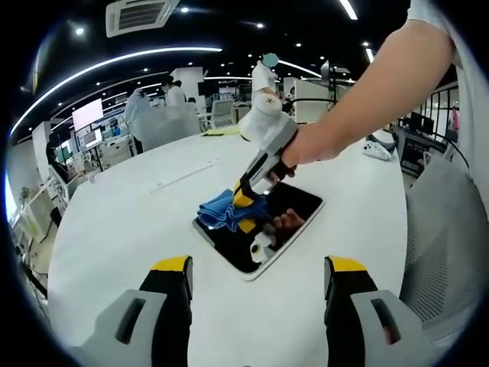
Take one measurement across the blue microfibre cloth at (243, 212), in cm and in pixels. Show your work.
Actual span ≈ 12.8 cm
Edge pixels: (199, 205), (268, 217)
Span in pixels = √((268 − 199)² + (217 − 205)²) = 70 px
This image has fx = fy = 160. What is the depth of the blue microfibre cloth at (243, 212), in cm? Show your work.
Depth = focal length × actual span / span in pixels = 160 × 12.8 / 70 = 29.3 cm
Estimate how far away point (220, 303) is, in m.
0.162
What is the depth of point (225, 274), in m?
0.200
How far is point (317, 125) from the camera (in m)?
0.209
